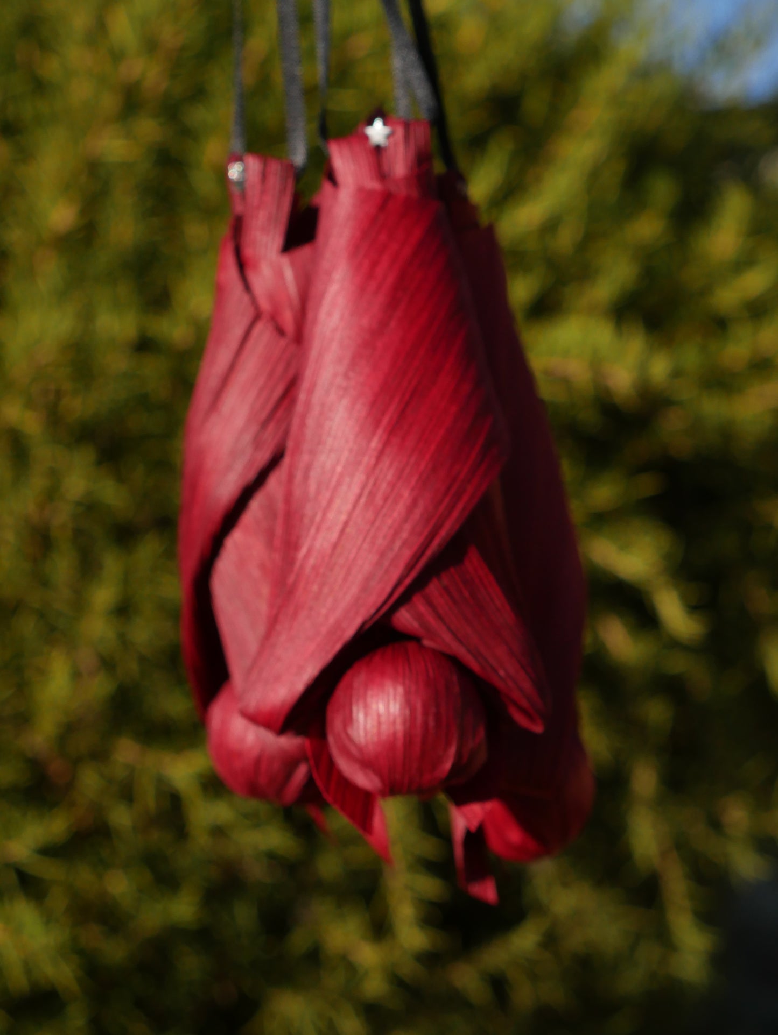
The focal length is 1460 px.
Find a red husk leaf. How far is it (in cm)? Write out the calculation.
Pixel: (374, 418)
Edges: (279, 729), (423, 124)
Span in the image = √((423 − 279)² + (729 − 124)²) = 622 px
True span ≈ 9.3 cm
Distance = focal length × true span ÷ span in the image = 1460 × 9.3 ÷ 622 = 21.8 cm
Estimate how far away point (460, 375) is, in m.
0.22
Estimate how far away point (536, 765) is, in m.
0.23
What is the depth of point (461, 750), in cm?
21.3
